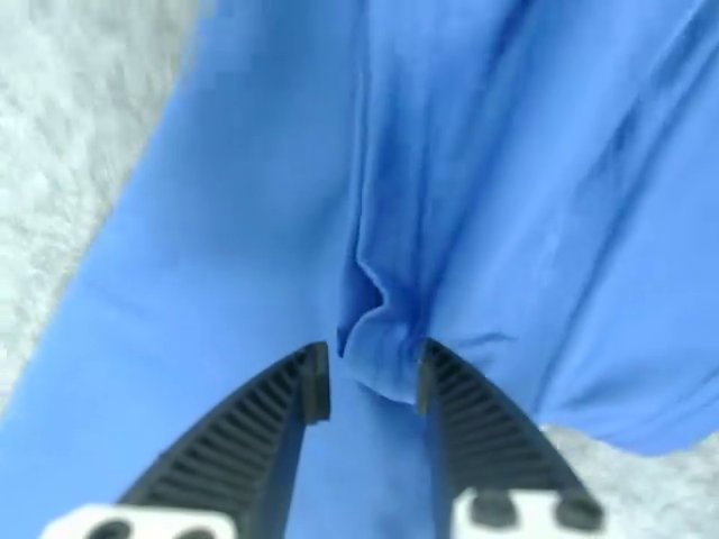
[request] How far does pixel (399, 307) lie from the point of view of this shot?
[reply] The depth is 14.7 centimeters.
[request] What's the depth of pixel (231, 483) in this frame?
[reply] Pixel (231, 483) sits about 8.5 centimeters away.
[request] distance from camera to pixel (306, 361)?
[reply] Maybe 12.1 centimeters.
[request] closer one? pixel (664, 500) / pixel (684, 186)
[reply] That's pixel (684, 186).
